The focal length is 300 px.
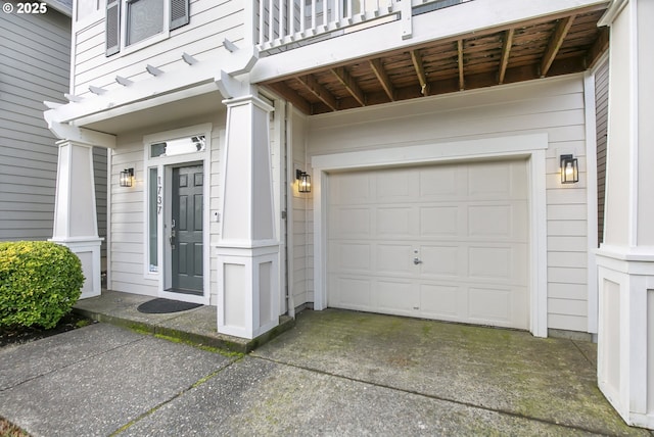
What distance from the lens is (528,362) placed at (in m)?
2.61

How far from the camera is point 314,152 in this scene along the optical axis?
4180 millimetres

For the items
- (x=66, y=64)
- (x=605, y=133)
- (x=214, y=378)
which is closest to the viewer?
(x=214, y=378)

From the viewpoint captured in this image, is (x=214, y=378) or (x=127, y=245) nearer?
(x=214, y=378)

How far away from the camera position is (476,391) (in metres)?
2.19

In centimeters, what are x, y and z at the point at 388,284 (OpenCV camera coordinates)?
(80, 85, 394)

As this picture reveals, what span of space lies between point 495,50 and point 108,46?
5.31 meters

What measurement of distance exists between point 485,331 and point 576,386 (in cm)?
109

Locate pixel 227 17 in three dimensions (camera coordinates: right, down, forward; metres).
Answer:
(-1.20, -2.41, 3.66)

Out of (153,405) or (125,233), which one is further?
(125,233)

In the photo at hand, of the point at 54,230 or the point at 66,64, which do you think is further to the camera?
the point at 66,64

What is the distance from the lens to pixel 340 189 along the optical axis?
165 inches

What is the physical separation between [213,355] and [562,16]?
12.9 feet

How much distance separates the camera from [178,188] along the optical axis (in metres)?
4.53

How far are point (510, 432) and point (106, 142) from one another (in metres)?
6.03

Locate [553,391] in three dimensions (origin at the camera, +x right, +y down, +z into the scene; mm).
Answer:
(1621, 1240, 2182)

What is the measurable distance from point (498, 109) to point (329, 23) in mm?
2040

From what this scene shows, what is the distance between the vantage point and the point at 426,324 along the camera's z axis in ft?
11.7

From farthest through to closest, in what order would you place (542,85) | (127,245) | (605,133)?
(127,245) → (605,133) → (542,85)

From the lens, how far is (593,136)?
119 inches

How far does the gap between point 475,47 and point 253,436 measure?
139 inches

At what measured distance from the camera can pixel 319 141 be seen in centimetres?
416

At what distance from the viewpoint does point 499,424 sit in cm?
185
